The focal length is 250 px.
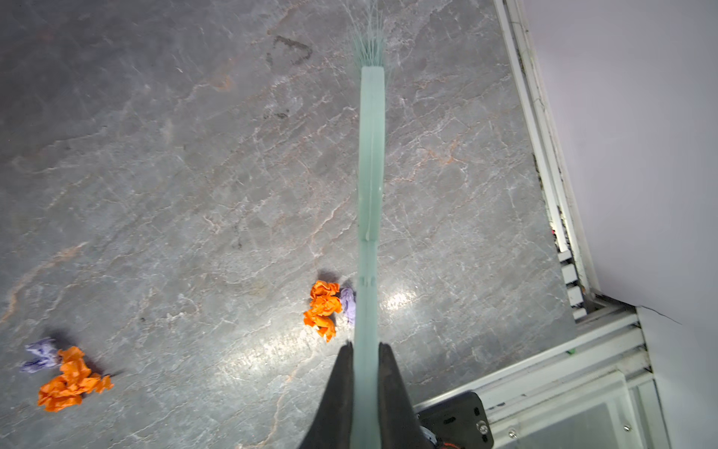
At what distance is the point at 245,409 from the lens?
29.4 centimetres

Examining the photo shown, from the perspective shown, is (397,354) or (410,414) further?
(397,354)

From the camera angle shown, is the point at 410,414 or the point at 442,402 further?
the point at 442,402

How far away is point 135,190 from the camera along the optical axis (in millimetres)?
271

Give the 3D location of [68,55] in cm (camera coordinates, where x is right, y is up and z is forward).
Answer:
(-30.3, 15.4, 25.9)

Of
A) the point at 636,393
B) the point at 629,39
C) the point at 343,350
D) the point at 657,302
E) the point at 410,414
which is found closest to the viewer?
the point at 410,414

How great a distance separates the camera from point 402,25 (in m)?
0.278

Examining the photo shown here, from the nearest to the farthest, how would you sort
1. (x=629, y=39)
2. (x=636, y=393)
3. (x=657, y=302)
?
(x=629, y=39) → (x=657, y=302) → (x=636, y=393)

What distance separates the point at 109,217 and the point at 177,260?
81 mm

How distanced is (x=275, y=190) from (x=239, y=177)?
4.1cm

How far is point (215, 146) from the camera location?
273 millimetres

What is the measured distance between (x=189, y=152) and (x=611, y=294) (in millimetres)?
558

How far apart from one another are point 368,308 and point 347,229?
205mm

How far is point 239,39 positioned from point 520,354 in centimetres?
47.1

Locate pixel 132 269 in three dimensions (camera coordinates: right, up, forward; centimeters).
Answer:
(-25.4, -5.4, 27.6)

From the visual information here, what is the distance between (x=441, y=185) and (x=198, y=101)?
0.919ft

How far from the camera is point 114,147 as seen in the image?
0.267m

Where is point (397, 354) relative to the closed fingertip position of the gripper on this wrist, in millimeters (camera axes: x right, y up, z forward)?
(42, -104, 207)

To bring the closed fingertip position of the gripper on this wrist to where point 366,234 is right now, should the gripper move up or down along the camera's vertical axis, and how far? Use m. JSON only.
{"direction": "up", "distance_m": 0.044}

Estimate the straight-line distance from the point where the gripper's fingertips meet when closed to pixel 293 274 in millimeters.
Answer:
209

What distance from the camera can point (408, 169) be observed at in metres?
0.288

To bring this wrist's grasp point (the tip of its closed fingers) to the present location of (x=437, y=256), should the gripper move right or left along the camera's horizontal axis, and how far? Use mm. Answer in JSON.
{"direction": "right", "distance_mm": 88}

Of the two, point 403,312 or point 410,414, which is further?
point 403,312

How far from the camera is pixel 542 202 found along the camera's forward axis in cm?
30.1

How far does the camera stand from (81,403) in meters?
0.282

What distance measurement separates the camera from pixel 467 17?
0.926 feet

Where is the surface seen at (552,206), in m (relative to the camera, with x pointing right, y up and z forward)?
(0.235, 0.011, 0.315)
